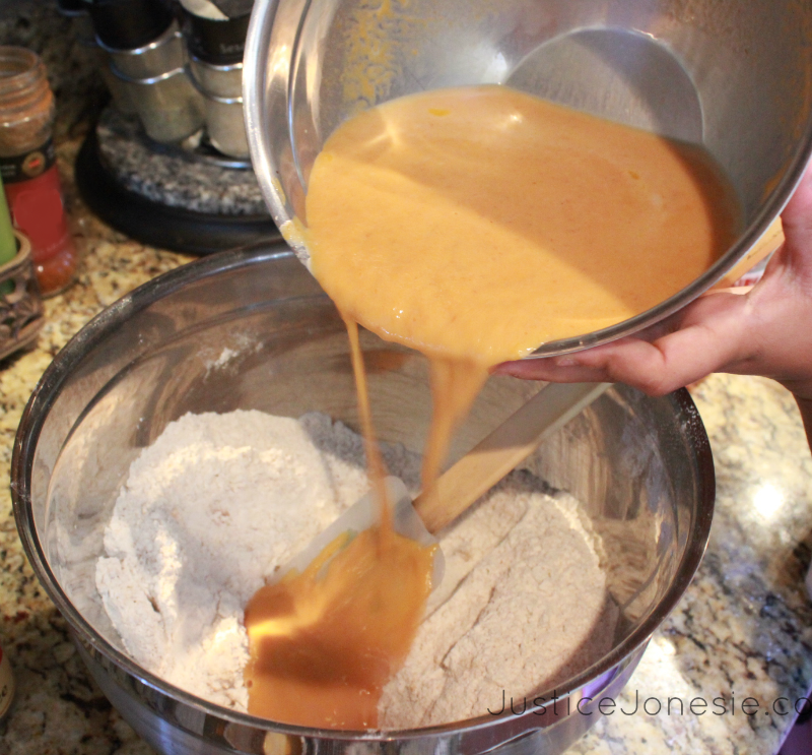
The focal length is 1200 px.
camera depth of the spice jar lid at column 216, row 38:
688 mm
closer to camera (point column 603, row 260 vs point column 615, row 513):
point column 603, row 260
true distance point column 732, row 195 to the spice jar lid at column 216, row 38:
331 mm
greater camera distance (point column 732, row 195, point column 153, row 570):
point column 153, row 570
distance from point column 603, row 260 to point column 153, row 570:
276 mm
